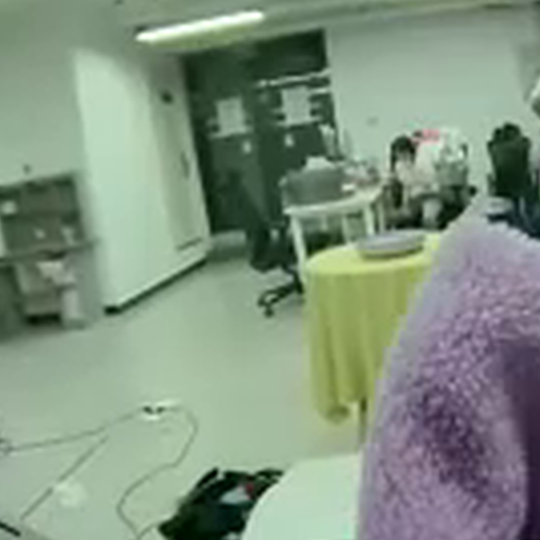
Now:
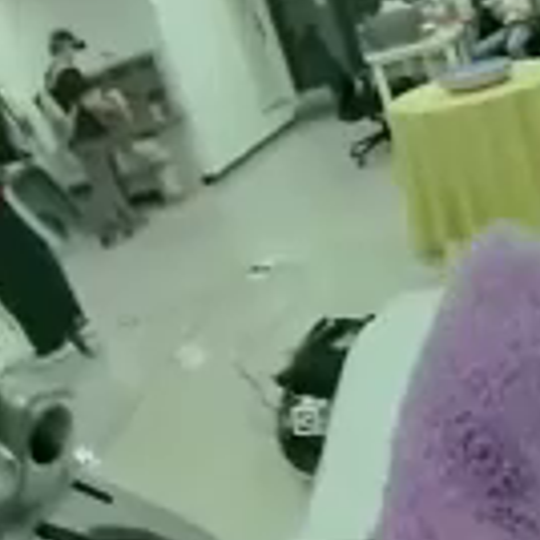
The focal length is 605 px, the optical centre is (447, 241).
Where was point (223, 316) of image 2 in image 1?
[110, 454]
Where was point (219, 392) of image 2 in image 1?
[97, 534]
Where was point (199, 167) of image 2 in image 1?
[103, 295]
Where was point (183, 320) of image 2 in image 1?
[67, 452]
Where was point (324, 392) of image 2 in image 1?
out of view
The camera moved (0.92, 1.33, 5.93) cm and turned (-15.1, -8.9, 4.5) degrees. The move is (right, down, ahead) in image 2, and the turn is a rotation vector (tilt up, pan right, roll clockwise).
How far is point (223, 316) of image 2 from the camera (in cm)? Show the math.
In image 1: (110, 454)
Lens distortion: too large to triangulate
Estimated depth ≈ 262.2 cm
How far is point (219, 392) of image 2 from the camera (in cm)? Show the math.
In image 1: (97, 534)
Lens distortion: too large to triangulate
Estimated depth ≈ 204.0 cm
